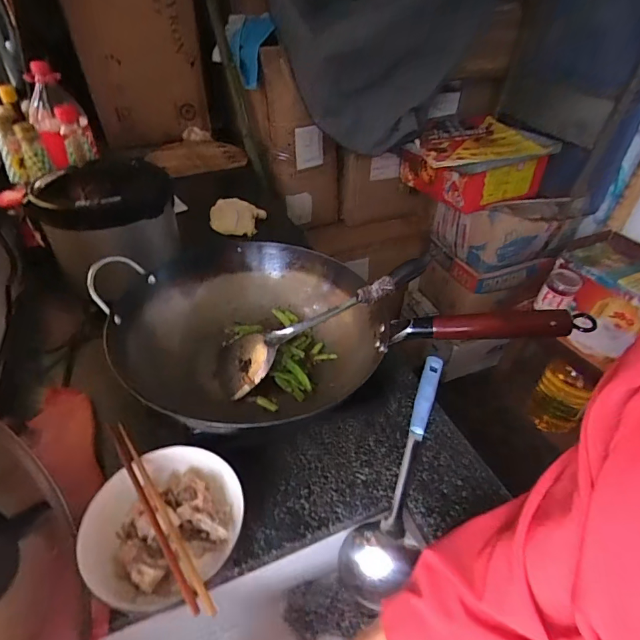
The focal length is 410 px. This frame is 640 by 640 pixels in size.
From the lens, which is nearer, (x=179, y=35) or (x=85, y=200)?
(x=85, y=200)

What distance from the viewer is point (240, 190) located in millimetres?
1204

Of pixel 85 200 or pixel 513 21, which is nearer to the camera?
pixel 85 200

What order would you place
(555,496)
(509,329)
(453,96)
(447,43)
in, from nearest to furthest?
(555,496) < (509,329) < (447,43) < (453,96)

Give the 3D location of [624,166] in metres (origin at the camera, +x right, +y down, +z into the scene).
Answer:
(0.747, -0.376, 1.009)

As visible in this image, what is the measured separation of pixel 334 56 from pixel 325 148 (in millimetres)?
232

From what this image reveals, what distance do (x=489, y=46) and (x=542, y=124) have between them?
0.756ft

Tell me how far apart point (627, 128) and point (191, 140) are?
43.89 inches

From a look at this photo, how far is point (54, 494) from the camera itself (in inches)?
17.04

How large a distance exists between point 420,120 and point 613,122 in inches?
20.20

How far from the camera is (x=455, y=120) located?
46.92 inches

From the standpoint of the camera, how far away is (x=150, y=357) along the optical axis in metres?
0.522

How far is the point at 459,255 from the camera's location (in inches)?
49.04

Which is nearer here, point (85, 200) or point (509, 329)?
point (509, 329)

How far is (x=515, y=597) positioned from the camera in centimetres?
29.0

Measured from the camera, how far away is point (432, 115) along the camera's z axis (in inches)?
49.73

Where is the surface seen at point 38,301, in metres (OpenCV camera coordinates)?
(-0.529, -0.034, 0.772)

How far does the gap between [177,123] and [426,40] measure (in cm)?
70.5

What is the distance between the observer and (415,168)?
120.5cm

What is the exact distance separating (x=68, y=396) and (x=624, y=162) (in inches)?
49.96

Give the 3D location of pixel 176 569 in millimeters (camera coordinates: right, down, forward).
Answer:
(-130, 227, 373)

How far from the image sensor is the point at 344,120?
1.125m

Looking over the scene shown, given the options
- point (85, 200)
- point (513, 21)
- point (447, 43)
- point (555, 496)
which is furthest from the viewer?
point (447, 43)
